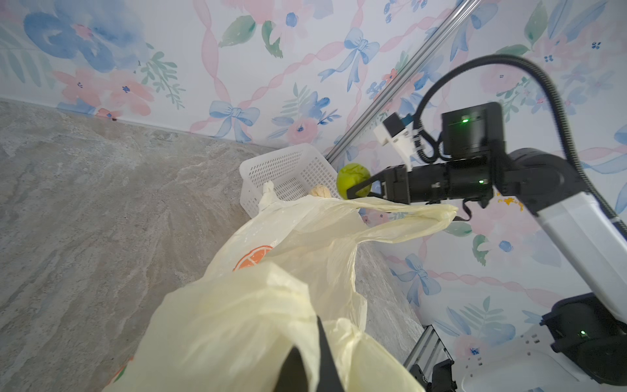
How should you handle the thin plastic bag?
Pinch it gently and avoid tearing it.

Camera-wise, pixel (380,300) or pixel (181,58), which is closer?
pixel (181,58)

Depth ordering question: the point at pixel (351,176) in front of pixel (463,147) relative to the camera?
no

How far would I have to move to get from pixel (380,300) to the point at pixel (351,176) in a straight line?
approximately 45.3 centimetres

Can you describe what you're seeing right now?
A robot arm is holding a round green item by a white perforated basket on a grey stone-patterned surface, with a pale plastic bag up close and a floral backdrop behind.

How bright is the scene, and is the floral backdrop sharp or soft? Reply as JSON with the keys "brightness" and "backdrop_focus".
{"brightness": "well lit", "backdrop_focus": "slightly soft"}

So how far is pixel (463,147) from pixel (217,70)?
approximately 52.1 centimetres

